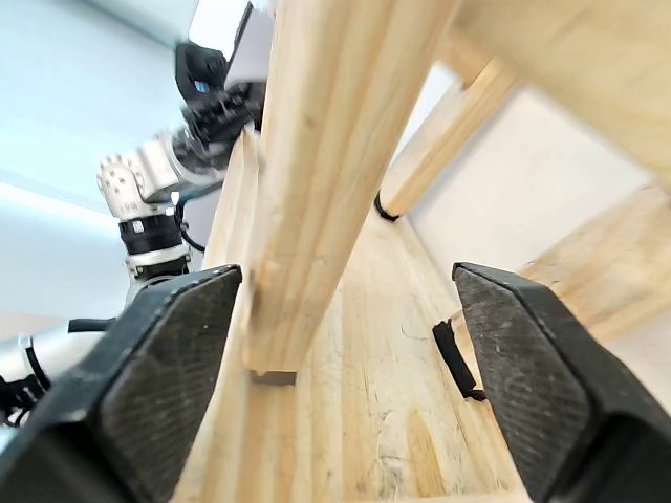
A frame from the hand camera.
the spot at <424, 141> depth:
230mm
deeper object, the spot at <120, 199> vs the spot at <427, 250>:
the spot at <120, 199>
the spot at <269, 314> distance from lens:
94mm
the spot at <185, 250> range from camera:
377mm
